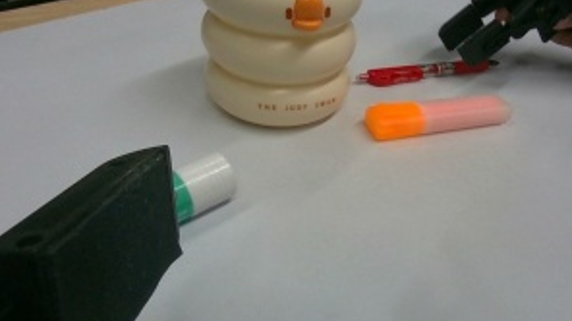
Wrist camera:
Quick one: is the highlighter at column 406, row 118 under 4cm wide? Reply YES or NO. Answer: YES
